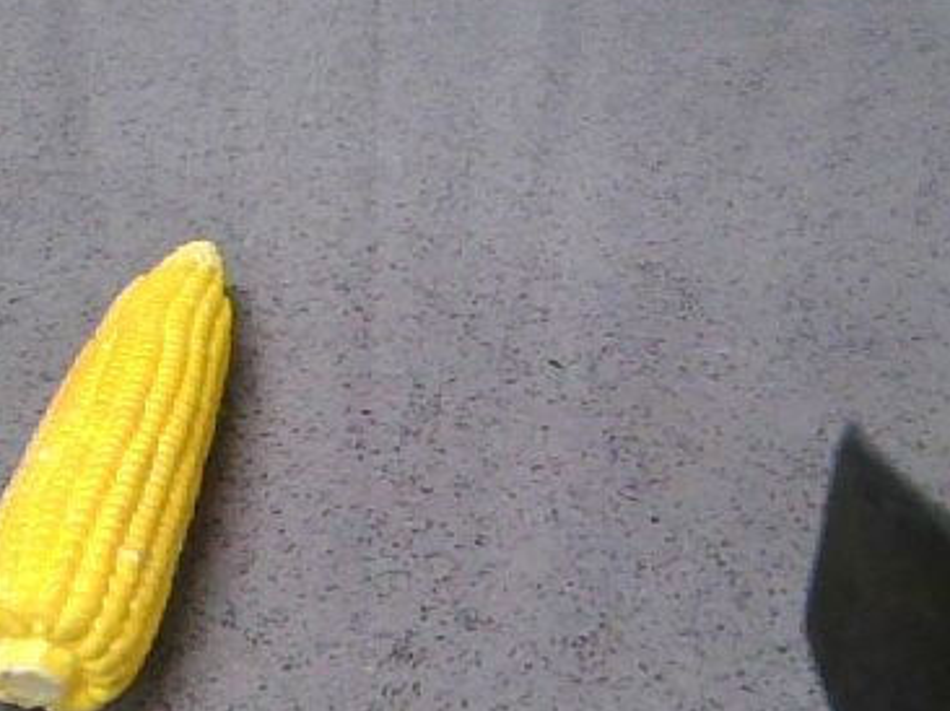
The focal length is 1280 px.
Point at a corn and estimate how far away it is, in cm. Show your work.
Location: (79, 546)
Opposite edges: (29, 449), (196, 498)
Span in pixels = √((196 - 29)² + (498 - 449)²) = 174 px
Actual span ≈ 4.7 cm
Depth = focal length · actual span / span in pixels = 1280 · 4.7 / 174 = 34.6 cm
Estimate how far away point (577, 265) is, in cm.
50.3
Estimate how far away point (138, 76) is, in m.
0.623
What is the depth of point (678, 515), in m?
0.397
